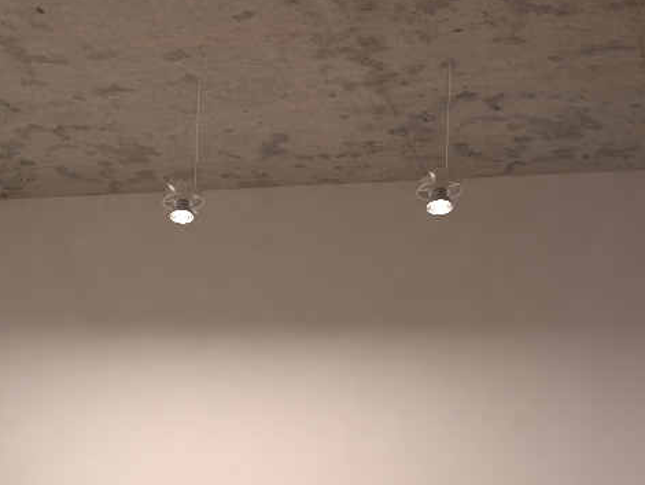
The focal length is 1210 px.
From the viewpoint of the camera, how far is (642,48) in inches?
146

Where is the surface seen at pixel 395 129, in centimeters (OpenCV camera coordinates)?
(24, -38, 430)

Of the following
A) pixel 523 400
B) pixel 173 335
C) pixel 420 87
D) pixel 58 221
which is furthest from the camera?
pixel 58 221

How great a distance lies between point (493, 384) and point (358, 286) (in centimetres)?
63

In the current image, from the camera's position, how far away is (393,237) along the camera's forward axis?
182 inches

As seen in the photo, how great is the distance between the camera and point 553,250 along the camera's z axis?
174 inches

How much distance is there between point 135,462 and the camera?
4.58m

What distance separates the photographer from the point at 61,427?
186 inches

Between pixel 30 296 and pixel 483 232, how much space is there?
6.11 feet

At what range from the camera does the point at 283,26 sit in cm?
371

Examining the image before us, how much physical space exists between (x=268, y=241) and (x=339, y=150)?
1.65ft

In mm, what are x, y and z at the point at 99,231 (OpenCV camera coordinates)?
(-919, -51, 5002)

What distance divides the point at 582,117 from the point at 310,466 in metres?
1.50

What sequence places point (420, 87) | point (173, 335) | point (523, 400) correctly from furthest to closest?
point (173, 335), point (523, 400), point (420, 87)

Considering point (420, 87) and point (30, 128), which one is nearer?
point (420, 87)

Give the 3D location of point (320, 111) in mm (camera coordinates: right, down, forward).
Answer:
(-12, -432, 4208)

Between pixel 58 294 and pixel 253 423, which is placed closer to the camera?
pixel 253 423

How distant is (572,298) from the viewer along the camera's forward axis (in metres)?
4.35

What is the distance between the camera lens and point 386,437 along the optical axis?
4349 millimetres

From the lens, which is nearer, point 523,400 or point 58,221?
point 523,400

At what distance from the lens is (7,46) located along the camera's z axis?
393 centimetres

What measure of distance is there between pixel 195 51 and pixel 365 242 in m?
1.12

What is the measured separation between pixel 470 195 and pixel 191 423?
4.37ft
